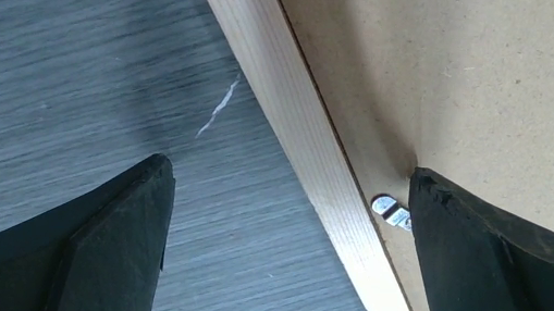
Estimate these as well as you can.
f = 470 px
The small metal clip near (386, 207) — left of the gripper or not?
no
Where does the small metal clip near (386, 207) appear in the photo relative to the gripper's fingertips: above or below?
below
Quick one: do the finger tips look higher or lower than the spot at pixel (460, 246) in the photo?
higher
